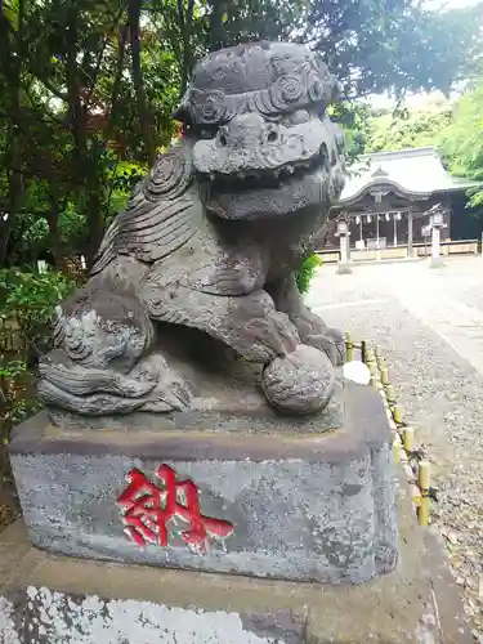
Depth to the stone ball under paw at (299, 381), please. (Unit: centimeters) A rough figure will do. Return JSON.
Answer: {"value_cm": 155}
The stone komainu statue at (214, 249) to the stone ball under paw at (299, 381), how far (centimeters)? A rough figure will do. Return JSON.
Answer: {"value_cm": 37}
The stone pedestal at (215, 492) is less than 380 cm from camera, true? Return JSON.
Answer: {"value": true}
